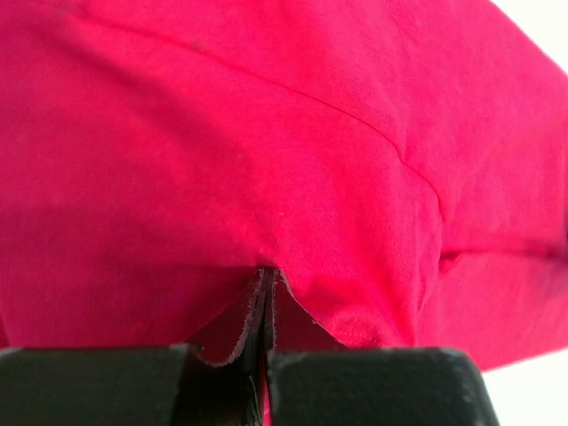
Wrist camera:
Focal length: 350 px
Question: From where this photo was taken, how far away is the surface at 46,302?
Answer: 4.6 inches.

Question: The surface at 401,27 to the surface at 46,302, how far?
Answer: 7.4 inches.

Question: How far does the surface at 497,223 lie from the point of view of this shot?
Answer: 9.7 inches.

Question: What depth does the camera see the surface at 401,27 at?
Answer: 6.6 inches.

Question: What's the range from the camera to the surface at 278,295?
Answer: 4.3 inches.

